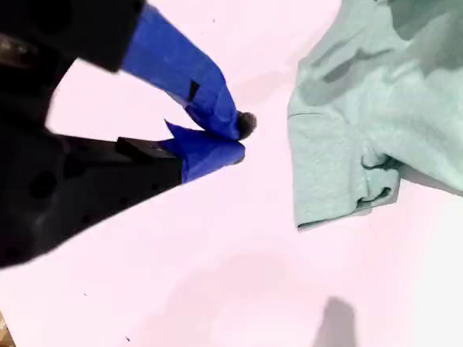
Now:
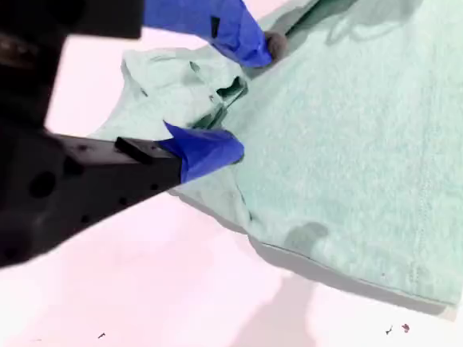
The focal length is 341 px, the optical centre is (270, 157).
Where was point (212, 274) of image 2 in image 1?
[428, 312]
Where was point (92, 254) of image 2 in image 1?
[253, 262]
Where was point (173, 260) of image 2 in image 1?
[362, 284]
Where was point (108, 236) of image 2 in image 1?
[268, 243]
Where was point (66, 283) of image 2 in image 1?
[228, 291]
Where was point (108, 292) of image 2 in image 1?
[280, 309]
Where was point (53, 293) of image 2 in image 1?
[216, 300]
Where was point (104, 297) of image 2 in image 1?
[277, 315]
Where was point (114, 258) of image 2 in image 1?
[281, 270]
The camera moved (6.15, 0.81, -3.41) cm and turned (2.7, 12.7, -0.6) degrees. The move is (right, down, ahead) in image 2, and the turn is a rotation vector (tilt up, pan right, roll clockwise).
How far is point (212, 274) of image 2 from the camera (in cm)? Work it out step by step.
In image 1: (428, 312)
Lens distortion: too large to triangulate
Estimated depth ~ 18.4 cm
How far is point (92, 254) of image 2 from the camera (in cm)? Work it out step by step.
In image 1: (253, 262)
Lens distortion: too large to triangulate
Estimated depth ~ 23.2 cm
